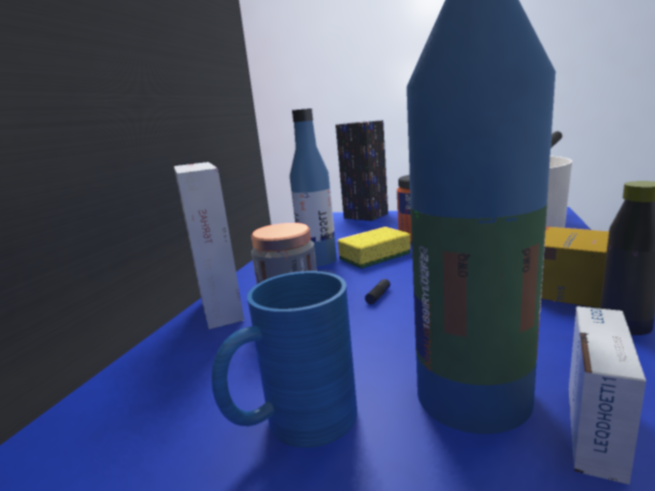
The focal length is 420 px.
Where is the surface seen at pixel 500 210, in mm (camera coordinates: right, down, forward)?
(101, -20, 241)

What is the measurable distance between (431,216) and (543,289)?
28.2 centimetres

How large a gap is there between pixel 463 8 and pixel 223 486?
1.054 feet

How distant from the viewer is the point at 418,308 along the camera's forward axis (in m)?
0.298

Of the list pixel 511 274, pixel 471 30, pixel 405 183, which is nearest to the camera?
pixel 471 30

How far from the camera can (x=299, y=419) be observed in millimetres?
289

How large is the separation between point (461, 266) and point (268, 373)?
0.482ft

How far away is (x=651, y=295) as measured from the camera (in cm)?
37.1

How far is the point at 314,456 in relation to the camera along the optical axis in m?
0.286

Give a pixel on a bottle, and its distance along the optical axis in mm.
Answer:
(479, 203), 242 mm

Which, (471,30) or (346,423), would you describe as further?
(346,423)

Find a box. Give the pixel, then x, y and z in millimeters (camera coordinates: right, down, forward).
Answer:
(210,243), at (-126, -2, 462)

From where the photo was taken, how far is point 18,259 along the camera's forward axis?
48.2cm

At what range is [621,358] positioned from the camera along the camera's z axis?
0.237 m

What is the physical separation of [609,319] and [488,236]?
116mm

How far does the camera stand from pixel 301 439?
0.962 ft

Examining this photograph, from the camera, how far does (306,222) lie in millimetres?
635

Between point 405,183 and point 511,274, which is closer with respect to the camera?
point 511,274

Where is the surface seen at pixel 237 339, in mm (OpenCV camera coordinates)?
(-57, 60, 270)

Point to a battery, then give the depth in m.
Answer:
[377,291], 0.508 m
